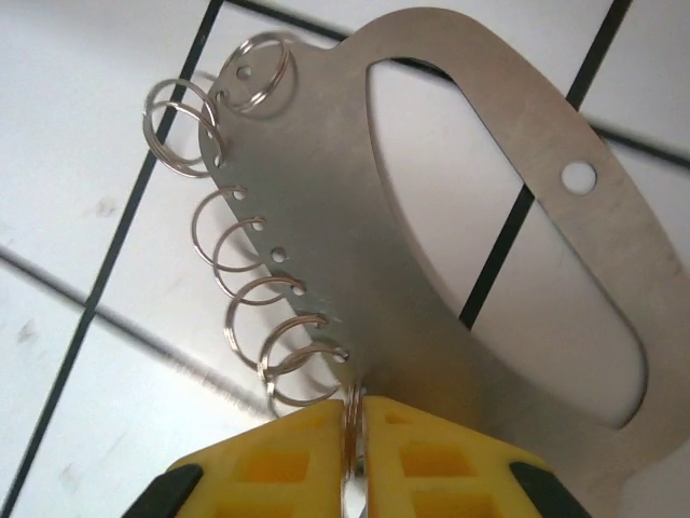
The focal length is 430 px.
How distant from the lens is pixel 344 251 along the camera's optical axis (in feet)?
0.366

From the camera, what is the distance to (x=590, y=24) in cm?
9.9

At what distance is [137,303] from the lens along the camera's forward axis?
125mm

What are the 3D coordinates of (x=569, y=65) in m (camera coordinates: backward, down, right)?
(-0.100, -0.047, 0.053)

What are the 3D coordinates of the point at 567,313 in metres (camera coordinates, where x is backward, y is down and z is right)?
(-0.100, 0.012, 0.053)

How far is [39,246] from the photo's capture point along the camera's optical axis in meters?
0.133

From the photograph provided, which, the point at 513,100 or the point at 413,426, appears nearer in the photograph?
the point at 413,426

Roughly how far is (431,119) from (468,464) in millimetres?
79

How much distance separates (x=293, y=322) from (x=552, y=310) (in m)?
0.064

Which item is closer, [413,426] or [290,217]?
[413,426]

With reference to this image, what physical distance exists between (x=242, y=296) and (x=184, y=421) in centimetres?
4.0

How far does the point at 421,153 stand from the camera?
10.7 cm

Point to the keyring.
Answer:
(256, 223)

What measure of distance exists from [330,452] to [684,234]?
9.1cm

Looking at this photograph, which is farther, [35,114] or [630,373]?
[35,114]

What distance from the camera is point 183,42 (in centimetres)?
12.2

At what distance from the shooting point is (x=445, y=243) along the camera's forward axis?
10.6 cm

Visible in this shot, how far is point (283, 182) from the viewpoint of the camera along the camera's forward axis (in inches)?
4.54
